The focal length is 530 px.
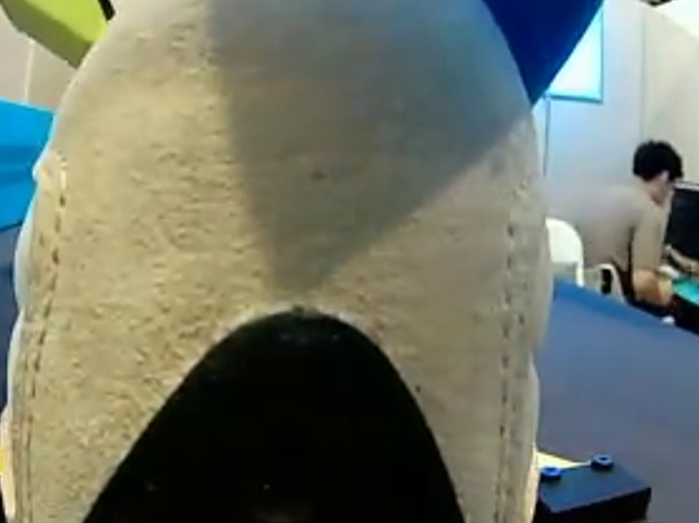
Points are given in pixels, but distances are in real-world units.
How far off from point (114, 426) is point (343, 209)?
0.038 meters

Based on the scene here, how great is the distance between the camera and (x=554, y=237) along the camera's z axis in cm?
157.1

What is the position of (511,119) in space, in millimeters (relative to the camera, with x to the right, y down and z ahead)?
(23, -19, 70)

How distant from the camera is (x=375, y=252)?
0.063 metres

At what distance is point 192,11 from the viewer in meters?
0.060

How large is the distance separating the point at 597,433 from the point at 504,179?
0.621ft

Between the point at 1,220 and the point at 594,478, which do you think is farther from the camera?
the point at 1,220

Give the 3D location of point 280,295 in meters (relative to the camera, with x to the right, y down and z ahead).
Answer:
(-0.008, 0.004, 0.061)

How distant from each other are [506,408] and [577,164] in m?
2.315

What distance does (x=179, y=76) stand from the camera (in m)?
0.060

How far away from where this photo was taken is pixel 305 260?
6.1cm

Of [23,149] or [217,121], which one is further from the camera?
[23,149]

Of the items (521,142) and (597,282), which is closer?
(521,142)

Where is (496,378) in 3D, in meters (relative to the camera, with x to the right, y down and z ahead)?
(0.020, 0.015, 0.067)

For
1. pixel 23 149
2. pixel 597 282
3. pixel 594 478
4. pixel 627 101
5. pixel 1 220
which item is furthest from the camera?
pixel 627 101

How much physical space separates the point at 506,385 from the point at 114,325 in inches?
1.99

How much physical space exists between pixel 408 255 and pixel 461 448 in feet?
0.085

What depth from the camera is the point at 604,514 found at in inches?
3.12

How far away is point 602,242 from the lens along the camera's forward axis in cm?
196.4

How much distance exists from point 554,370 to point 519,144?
0.823 ft

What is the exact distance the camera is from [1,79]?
6.943 feet

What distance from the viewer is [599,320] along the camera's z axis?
0.414m

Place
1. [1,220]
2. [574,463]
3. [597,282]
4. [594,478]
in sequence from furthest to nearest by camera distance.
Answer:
[597,282], [1,220], [574,463], [594,478]
